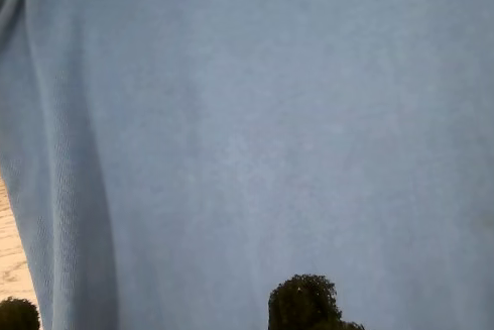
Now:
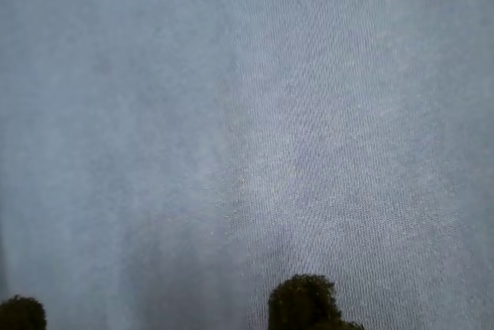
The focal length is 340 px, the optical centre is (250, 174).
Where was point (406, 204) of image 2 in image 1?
[347, 183]
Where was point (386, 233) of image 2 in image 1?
[335, 199]
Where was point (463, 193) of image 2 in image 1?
[378, 179]
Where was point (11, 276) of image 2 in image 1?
[114, 214]
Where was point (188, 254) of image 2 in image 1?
[222, 206]
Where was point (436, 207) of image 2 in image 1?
[363, 185]
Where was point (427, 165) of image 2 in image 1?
[360, 162]
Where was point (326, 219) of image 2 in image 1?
[302, 189]
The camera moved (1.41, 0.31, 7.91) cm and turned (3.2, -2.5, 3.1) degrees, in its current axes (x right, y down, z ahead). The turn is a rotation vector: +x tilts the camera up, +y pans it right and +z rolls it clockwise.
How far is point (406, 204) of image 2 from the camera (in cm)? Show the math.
In image 1: (347, 183)
Lens distortion: small
Without the rotation = (347, 183) rotated by (-3.2, 2.5, -3.1) degrees = (364, 197)
Disparity in x = 364 − 406 = -42 px
Pixels from centre = 364 − 250 = 114 px
Depth = (focal length × move right − pixels from centre × move ahead) ÷ disparity = (340 × 1.41 − 114 × 7.91) ÷ (-42) = (479.4 − 901.74) ÷ (-42) = -422.34 ÷ (-42) = 10.1 cm
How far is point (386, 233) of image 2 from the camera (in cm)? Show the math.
In image 1: (335, 199)
Lens distortion: small
Without the rotation = (335, 199) rotated by (-3.2, 2.5, -3.1) degrees = (353, 213)
Disparity in x = 353 − 386 = -33 px
Pixels from centre = 353 − 250 = 103 px
Depth = (focal length × move right − pixels from centre × move ahead) ÷ disparity = (340 × 1.41 − 103 × 7.91) ÷ (-33) = (479.4 − 814.73) ÷ (-33) = -335.33 ÷ (-33) = 10.2 cm
